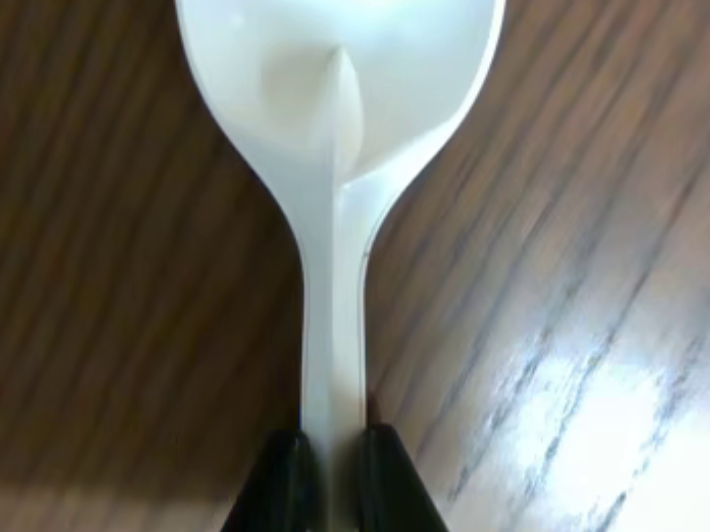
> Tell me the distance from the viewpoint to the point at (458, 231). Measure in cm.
9.0 cm
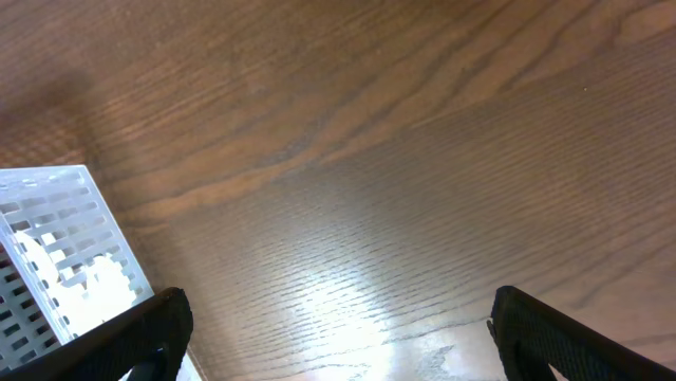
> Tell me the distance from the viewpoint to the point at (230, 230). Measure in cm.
28.9 cm
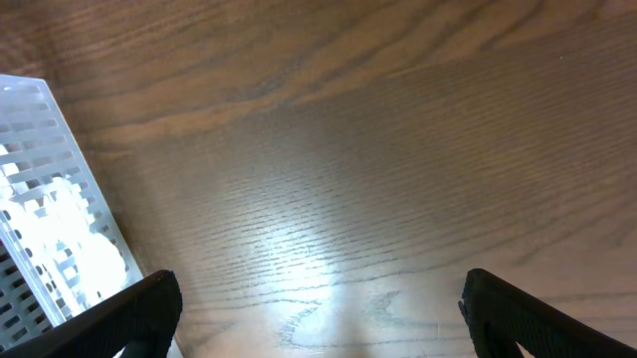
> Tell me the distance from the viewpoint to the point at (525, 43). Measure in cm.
22.5 cm
